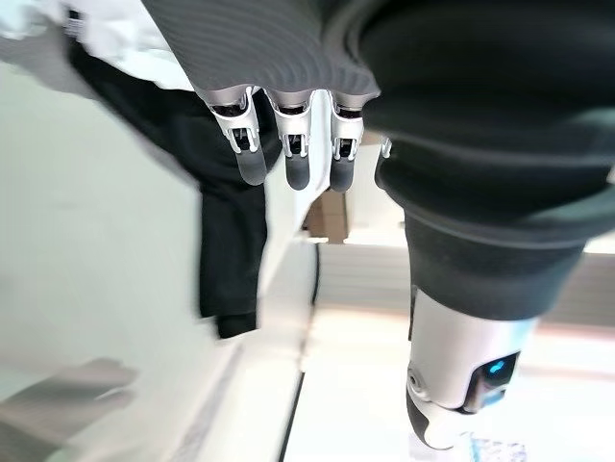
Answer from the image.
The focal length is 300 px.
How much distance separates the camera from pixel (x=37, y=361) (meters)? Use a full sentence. Relative to the camera, pixel (x=37, y=361) sits at a depth of 0.251 m.
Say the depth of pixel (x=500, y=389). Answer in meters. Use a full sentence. Pixel (x=500, y=389) appears at a camera distance of 0.071 m.
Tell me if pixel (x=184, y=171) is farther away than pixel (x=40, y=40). Yes
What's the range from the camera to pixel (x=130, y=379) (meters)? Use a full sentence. Pixel (x=130, y=379) has a depth from the camera of 0.307 m.
